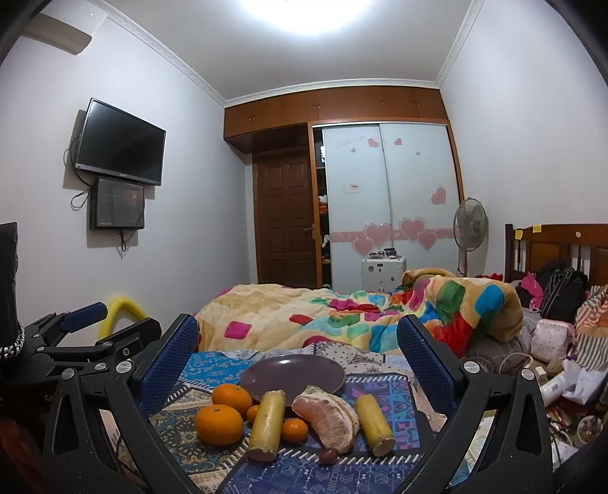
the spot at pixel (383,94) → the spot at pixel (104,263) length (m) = 2.84
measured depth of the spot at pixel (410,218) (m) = 2.05
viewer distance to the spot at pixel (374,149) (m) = 2.10
